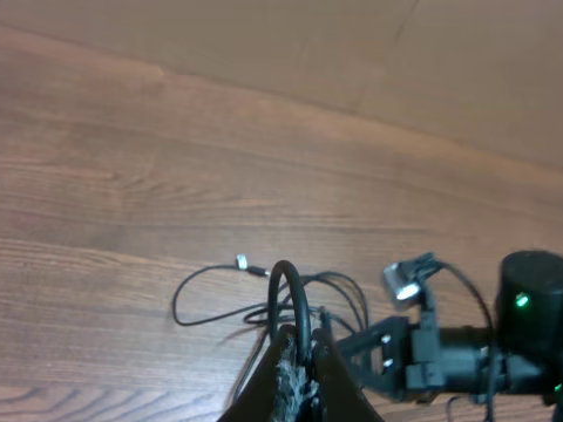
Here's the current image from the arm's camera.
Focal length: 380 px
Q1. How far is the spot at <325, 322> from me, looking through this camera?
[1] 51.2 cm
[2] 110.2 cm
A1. 1

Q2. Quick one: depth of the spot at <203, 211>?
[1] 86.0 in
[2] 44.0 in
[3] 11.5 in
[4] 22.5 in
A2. 4

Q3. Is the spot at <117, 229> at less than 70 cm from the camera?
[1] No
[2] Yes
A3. 2

